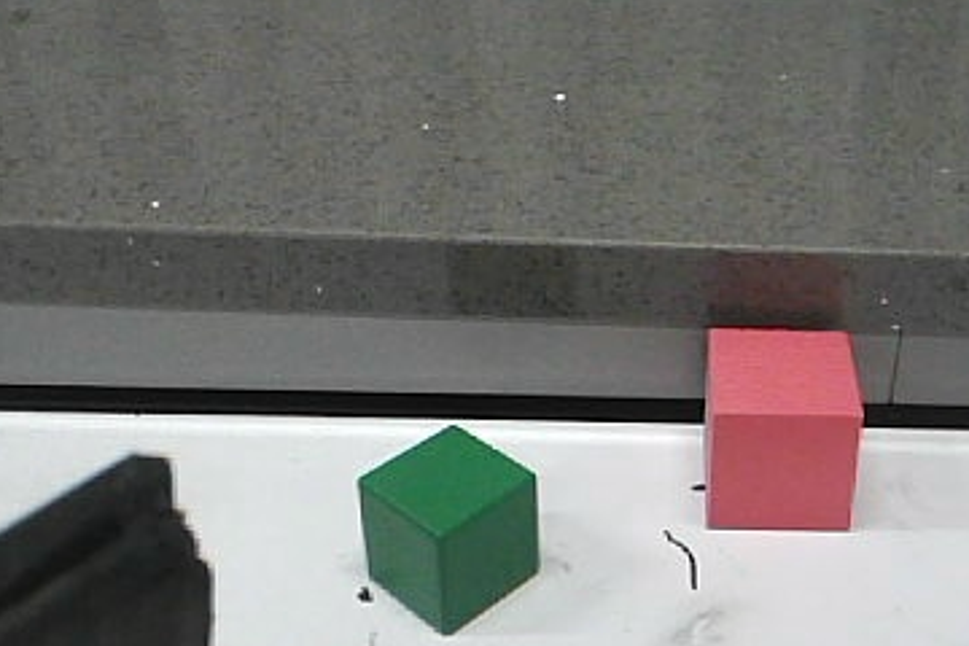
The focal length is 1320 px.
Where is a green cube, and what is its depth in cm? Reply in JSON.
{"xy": [450, 507], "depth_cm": 47.3}
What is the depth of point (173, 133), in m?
0.627
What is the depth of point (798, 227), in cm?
56.7
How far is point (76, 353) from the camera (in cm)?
58.7
